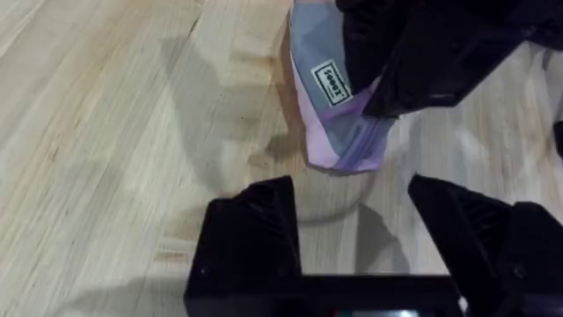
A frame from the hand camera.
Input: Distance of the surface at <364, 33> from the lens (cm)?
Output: 20.5 centimeters
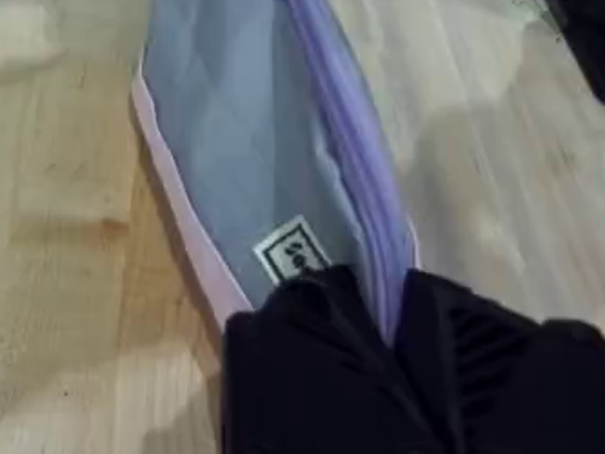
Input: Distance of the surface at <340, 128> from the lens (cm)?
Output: 19.8 centimeters
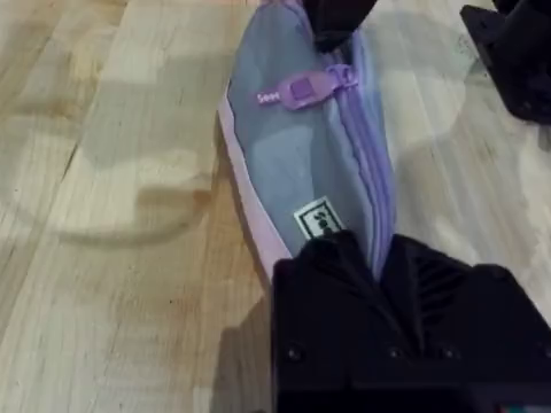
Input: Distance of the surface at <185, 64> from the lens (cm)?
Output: 34.5 centimeters
